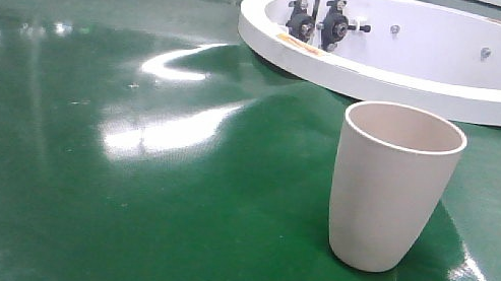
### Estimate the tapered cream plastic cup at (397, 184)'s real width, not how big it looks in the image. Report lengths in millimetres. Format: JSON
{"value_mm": 69}

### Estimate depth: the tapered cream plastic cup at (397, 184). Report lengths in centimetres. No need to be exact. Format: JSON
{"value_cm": 30}

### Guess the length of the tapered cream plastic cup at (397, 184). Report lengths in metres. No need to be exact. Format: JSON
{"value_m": 0.12}

